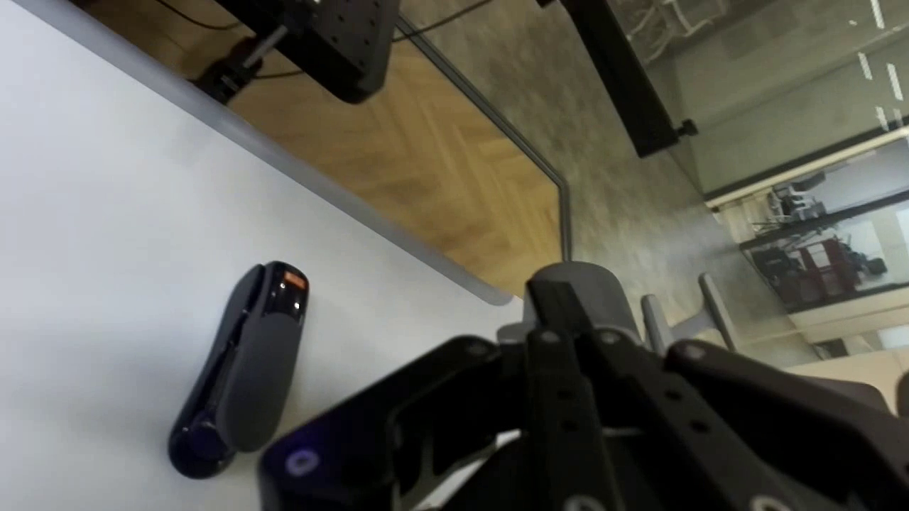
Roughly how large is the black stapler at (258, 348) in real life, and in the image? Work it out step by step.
True span ≈ 13.2 cm
Edge pixels: (202, 477), (294, 268)
Span in the image = √((294 - 202)² + (477 - 268)²) = 228 px
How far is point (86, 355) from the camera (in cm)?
28.2
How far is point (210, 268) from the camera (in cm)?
34.9
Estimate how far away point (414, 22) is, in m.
2.047
